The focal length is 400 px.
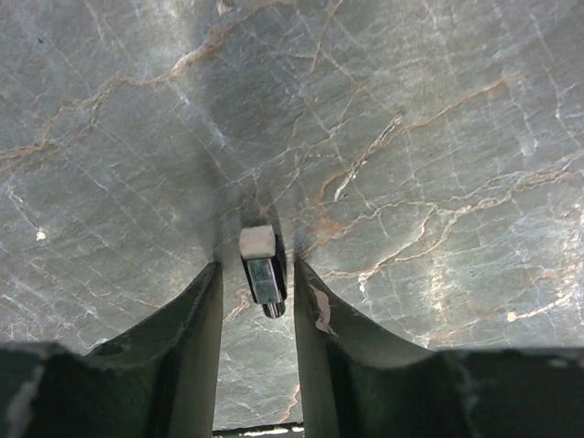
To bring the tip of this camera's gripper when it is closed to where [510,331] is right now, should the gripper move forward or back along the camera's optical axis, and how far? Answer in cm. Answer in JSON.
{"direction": "forward", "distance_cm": 2.6}

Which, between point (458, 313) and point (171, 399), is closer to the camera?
point (171, 399)

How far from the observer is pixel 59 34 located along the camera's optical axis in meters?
0.098

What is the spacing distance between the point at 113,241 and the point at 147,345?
8.0 centimetres

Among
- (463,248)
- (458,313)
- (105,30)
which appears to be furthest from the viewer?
(458,313)

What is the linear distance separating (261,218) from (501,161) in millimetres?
77

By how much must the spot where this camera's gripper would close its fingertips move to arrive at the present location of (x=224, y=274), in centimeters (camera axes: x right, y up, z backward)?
(-1.3, -0.2, -0.3)

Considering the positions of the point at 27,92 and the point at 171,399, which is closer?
the point at 171,399

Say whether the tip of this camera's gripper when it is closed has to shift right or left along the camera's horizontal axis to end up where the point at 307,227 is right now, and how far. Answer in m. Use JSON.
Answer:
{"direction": "right", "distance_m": 0.018}

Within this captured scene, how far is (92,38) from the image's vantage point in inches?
3.90

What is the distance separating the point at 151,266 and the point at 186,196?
3.7 centimetres

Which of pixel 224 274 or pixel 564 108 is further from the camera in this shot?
pixel 224 274

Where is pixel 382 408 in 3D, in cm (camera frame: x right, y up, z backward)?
(1.1, -2.4, -5.0)

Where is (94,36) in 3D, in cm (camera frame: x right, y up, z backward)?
(-5.2, 4.8, -9.9)

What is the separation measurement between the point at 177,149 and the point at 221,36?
0.118 feet

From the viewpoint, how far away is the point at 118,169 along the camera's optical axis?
0.402 ft

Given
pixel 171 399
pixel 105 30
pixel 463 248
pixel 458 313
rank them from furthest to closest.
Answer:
1. pixel 458 313
2. pixel 463 248
3. pixel 105 30
4. pixel 171 399

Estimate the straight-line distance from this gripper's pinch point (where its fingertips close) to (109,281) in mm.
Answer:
61

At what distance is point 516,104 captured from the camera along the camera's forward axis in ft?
0.372

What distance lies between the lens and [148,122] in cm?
11.3

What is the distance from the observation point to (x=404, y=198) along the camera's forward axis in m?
0.132

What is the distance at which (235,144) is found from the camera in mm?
119

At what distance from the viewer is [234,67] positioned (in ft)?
0.344

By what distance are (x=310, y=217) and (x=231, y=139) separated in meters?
0.039

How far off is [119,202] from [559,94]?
13.6cm

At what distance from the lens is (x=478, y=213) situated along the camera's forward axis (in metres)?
0.136

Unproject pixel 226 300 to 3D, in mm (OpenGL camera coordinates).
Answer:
(-27, -34, -161)
